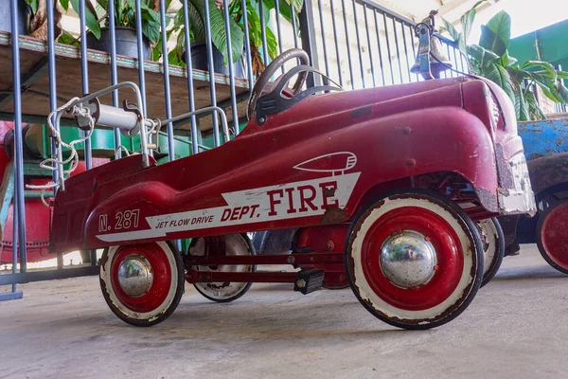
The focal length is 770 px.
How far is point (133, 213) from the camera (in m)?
1.54
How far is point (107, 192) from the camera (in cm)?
162.4
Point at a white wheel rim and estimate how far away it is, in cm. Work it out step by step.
Location: (391, 308)
Edges: (353, 241), (472, 286)
Apparent span = √((472 - 353)² + (286 - 241)²) = 127 px
Physical span ≈ 21.4 cm
Distance = focal length × physical span / apparent span = 770 × 21.4 / 127 = 129.7 cm
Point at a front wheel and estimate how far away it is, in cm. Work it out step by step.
Location: (414, 259)
Edges: (365, 207), (462, 311)
Apparent span = √((462 - 365)² + (311 - 207)²) = 142 px
Physical span ≈ 23.7 cm
Distance = focal length × physical span / apparent span = 770 × 23.7 / 142 = 128.5 cm
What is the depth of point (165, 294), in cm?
152.9
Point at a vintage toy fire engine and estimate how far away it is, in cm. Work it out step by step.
Location: (311, 187)
Edges: (54, 228), (523, 171)
Apparent span = √((523 - 54)² + (228 - 171)²) = 472 px
Physical span ≈ 85.6 cm
Distance = focal length × physical span / apparent span = 770 × 85.6 / 472 = 139.6 cm
